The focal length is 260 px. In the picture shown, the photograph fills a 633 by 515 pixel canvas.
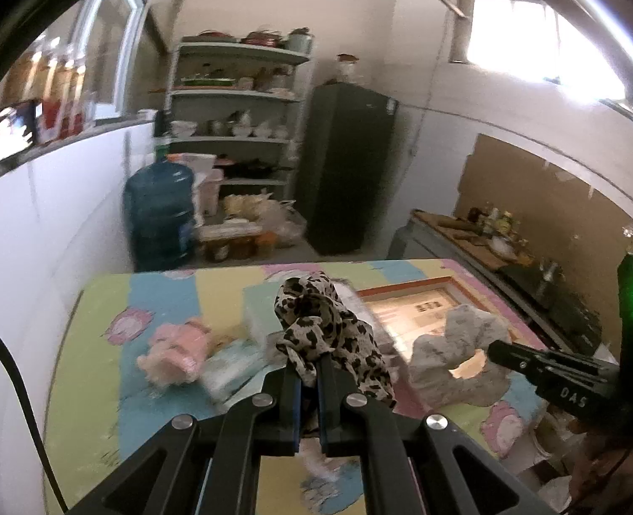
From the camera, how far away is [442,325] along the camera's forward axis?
1.422 ft

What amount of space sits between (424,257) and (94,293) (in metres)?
1.411

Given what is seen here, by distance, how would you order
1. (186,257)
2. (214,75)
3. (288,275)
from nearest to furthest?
(288,275)
(186,257)
(214,75)

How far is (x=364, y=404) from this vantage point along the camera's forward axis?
0.231 feet

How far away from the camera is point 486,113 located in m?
1.289

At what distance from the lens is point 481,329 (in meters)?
0.177

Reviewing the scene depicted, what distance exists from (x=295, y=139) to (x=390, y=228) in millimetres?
1128

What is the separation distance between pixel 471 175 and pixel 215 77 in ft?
6.630

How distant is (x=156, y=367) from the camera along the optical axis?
0.221m

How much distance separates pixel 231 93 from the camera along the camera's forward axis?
146.8cm

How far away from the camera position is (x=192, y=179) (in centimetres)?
85.7

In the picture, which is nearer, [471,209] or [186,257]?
[186,257]

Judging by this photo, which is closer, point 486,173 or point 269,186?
point 486,173

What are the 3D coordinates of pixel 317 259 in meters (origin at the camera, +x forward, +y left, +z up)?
(1.143, -0.006, -0.008)

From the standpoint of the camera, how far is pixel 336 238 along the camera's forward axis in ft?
7.382

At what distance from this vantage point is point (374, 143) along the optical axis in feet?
6.231

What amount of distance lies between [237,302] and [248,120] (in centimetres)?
168.8

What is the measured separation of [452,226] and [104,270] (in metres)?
1.550

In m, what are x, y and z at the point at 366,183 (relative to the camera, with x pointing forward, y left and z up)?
(2.094, -0.420, 0.628)

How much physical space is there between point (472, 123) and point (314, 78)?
1345 millimetres

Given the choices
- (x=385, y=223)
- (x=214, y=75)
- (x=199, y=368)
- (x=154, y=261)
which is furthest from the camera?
(x=385, y=223)

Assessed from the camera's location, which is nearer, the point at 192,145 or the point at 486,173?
the point at 486,173

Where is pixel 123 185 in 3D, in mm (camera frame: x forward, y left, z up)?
(673, 648, 263)
